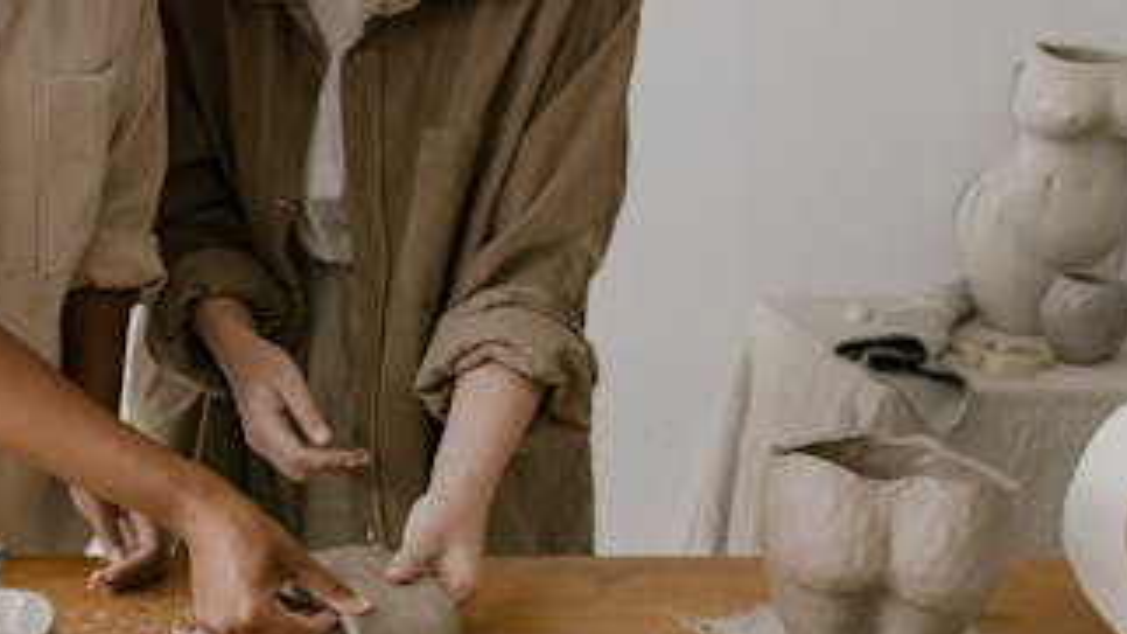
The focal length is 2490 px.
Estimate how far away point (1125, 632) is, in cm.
195.1
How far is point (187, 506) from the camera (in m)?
1.875
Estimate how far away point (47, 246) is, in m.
2.085
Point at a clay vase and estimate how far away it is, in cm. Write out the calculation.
Position in the image: (883, 544)
Edges: (764, 548), (1013, 541)
Size in the image = √((1013 − 764)² + (548 − 541)²) = 249 px
True size ≈ 18.6 cm
Distance from the camera = focal length × true size / size in the image = 2490 × 18.6 / 249 = 186.0 cm
